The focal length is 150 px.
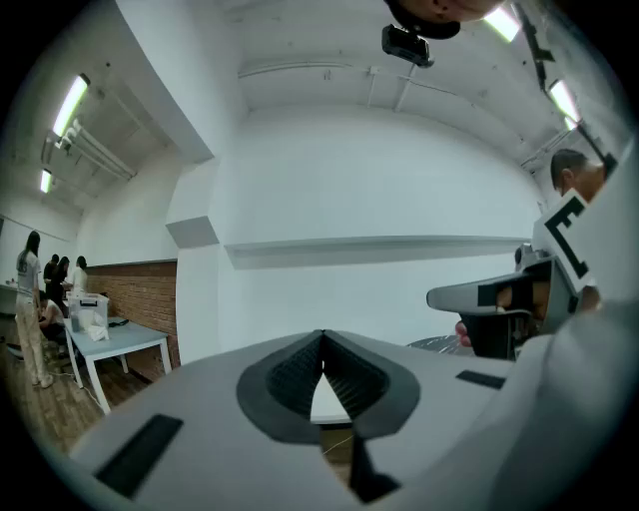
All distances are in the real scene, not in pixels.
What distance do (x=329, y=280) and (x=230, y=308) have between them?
2.286 ft

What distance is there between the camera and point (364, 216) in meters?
0.900

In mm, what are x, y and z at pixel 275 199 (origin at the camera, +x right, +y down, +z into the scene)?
(-291, -370, 918)

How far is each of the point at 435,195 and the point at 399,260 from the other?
59.4 cm

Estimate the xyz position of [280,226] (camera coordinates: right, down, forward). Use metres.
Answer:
(-0.243, -0.183, 0.887)

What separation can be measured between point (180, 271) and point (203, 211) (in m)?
0.461

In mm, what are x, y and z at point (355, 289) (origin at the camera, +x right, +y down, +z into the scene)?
(241, 229, 984)

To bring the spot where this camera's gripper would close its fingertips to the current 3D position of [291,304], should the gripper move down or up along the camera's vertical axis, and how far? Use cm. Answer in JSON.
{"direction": "down", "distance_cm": 27.2}

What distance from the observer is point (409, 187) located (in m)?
0.944

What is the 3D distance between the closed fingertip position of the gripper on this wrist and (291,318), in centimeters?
93.7

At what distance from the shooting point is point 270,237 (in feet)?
2.873

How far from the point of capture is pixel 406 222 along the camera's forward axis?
898 mm

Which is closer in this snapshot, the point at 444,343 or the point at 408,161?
the point at 444,343

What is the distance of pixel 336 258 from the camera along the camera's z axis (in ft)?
3.341

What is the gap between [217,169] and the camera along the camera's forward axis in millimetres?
799

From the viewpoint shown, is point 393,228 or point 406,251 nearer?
point 393,228

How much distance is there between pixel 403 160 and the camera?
38.88 inches

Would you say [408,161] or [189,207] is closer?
[189,207]

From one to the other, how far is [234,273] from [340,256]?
0.759 m

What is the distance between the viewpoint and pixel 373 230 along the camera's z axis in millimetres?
886

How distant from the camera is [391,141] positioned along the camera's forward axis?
1.024m

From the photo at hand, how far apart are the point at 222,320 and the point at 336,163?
4.250ft

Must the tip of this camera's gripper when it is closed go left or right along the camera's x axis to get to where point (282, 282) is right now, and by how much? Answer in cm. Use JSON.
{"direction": "left", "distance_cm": 26.4}

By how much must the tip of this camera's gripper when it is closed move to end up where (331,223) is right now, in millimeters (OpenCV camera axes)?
(64, -253, 781)

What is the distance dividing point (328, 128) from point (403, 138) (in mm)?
674
